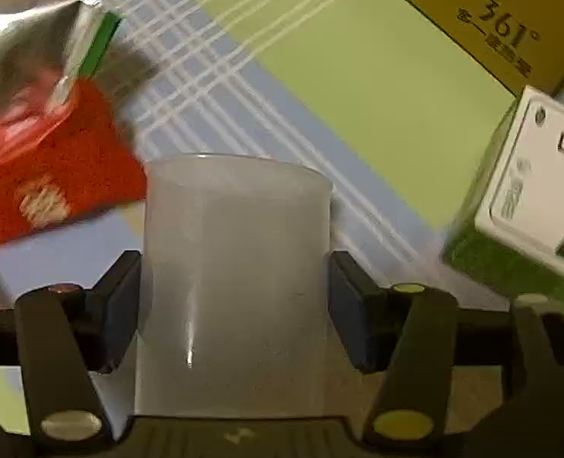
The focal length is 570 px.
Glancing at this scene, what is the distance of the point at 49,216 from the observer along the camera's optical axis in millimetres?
179

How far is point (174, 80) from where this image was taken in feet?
0.692

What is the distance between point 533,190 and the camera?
15.6 centimetres

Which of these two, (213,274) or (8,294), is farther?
(8,294)

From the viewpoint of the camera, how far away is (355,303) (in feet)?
0.384

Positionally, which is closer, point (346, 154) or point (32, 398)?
point (32, 398)

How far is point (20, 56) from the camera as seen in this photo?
169 millimetres

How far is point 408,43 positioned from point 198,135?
0.094 m

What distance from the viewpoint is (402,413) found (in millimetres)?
70

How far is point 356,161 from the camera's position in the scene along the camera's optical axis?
0.201 m

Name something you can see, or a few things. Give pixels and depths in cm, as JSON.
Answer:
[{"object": "checked tablecloth", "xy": [287, 7], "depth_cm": 22.3}, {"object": "translucent plastic cup", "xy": [236, 280], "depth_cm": 13.3}]

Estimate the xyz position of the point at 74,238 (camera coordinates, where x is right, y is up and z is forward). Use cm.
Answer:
(-7.2, -0.5, 19.0)

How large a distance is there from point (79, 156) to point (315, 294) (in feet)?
0.294

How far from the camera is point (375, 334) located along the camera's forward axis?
10.9 centimetres

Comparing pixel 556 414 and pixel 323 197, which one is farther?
pixel 323 197

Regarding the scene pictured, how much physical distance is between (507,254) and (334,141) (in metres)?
0.078

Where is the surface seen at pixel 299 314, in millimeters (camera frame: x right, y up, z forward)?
(4, -21, 137)

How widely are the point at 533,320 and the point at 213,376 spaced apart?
72mm
